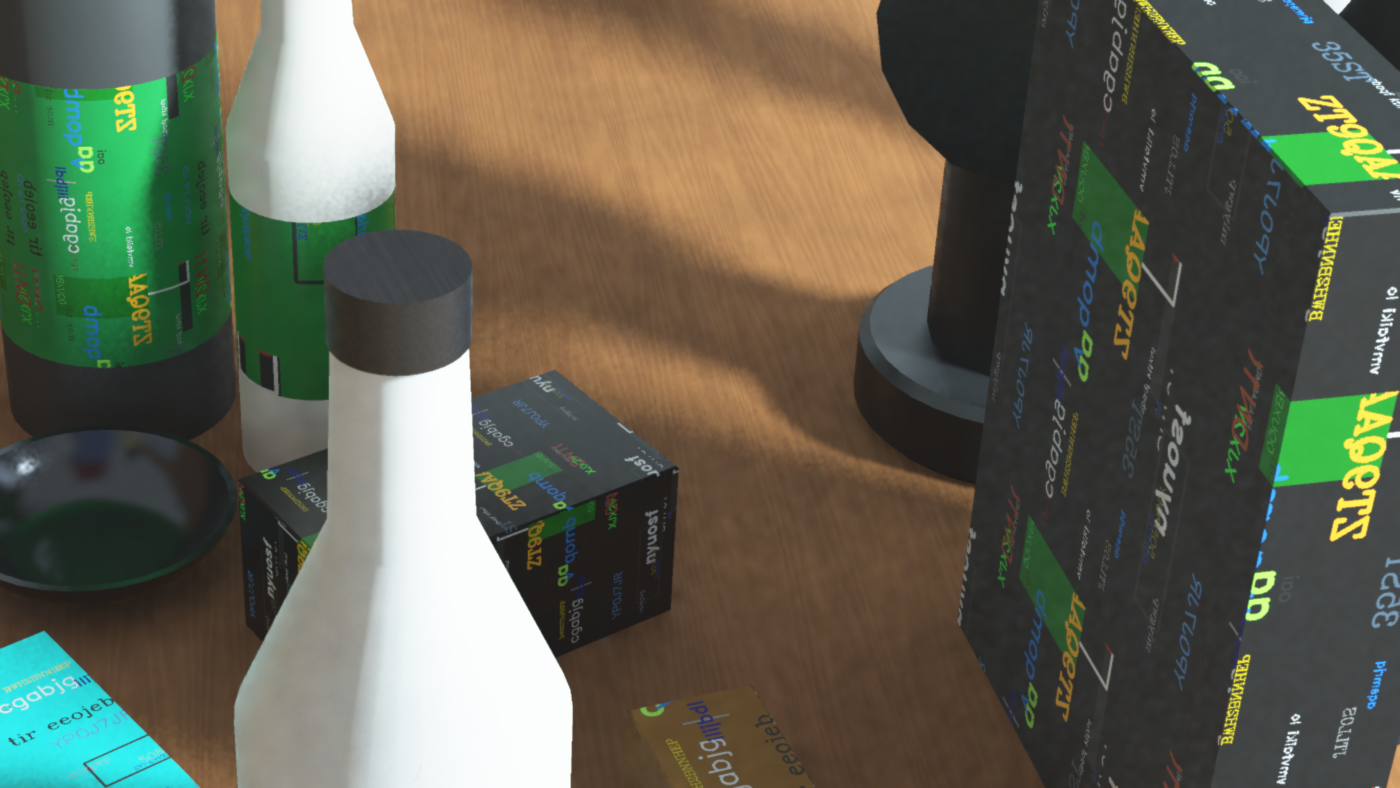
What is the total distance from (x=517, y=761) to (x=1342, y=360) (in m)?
0.24

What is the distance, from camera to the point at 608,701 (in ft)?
2.88

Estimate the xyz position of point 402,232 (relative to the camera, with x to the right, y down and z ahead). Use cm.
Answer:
(-6.2, -3.3, 53.3)

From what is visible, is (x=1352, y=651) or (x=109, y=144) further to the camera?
(x=109, y=144)

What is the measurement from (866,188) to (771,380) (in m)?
0.18

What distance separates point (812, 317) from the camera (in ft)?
3.61

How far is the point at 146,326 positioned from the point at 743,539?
0.24 m

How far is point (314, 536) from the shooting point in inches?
33.22

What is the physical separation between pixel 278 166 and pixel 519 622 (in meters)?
0.38

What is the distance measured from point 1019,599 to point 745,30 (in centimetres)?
55.4

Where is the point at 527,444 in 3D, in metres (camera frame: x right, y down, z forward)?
(-0.060, 0.018, 0.896)

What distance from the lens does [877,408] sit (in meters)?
1.02

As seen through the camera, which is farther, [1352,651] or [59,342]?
[59,342]

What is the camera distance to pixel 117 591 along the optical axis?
34.71 inches

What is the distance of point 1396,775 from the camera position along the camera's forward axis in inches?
34.15

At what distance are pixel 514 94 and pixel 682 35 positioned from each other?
0.11 metres

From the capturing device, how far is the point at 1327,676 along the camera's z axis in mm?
709

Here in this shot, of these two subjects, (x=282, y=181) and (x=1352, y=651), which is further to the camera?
(x=282, y=181)

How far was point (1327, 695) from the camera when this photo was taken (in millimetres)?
713

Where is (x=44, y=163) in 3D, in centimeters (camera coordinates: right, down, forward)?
(-23.4, -8.2, 92.1)

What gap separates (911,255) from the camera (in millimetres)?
1151
